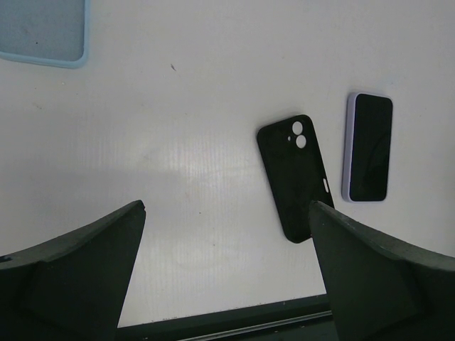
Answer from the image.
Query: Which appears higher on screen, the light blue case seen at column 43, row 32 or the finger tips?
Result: the light blue case seen at column 43, row 32
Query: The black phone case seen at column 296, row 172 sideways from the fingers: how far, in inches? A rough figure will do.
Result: 3 in to the right
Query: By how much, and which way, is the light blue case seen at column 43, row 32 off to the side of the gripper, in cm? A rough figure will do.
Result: 16 cm to the left
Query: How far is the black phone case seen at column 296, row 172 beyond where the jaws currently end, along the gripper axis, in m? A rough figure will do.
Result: around 0.14 m
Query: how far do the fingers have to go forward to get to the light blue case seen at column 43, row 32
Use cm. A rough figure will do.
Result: around 17 cm
